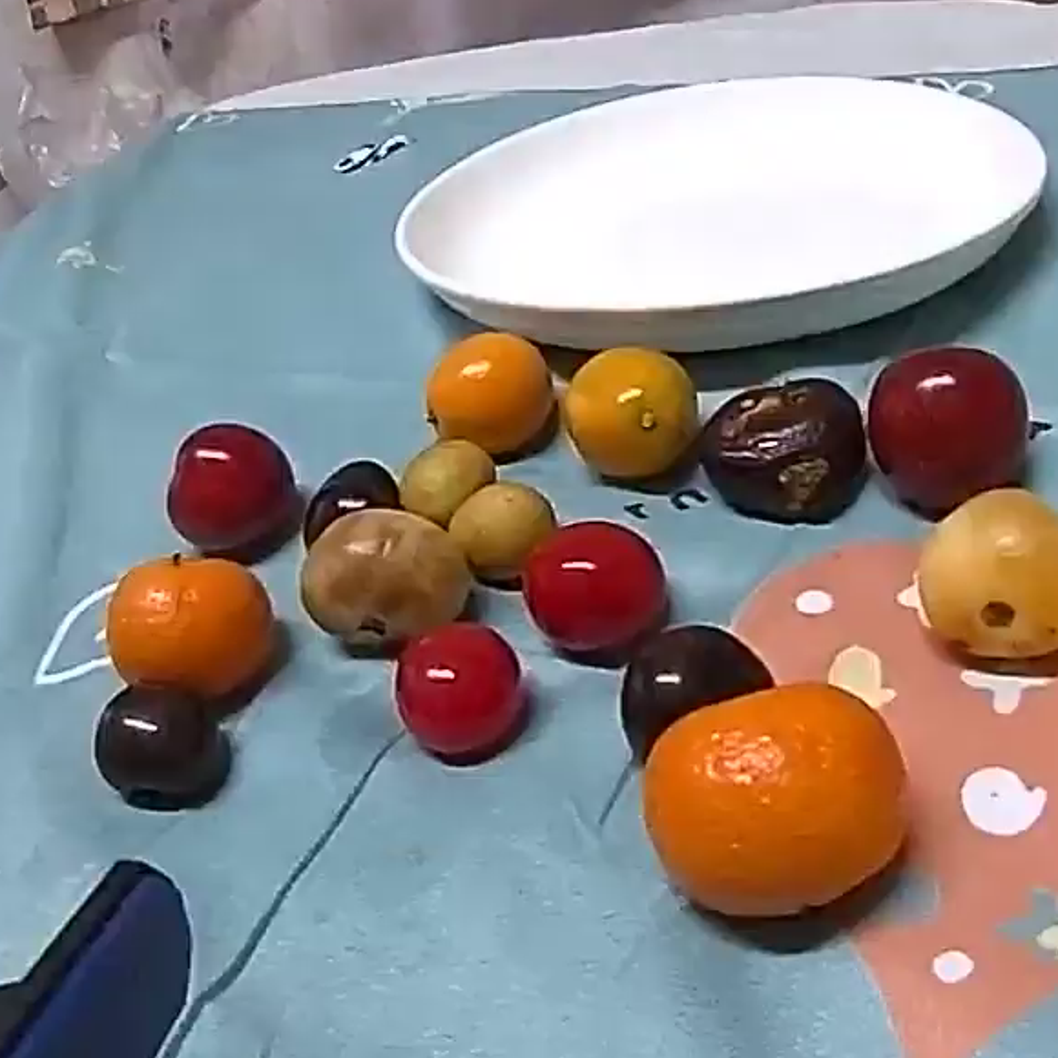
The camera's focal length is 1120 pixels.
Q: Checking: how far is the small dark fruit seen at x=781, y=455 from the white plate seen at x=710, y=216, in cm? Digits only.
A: 20.8
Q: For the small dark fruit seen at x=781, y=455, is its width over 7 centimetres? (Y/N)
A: N
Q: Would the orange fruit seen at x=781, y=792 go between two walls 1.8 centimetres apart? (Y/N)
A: N
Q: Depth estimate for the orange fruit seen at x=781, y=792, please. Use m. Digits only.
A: 0.178
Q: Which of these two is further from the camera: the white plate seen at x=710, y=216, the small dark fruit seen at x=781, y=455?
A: white plate
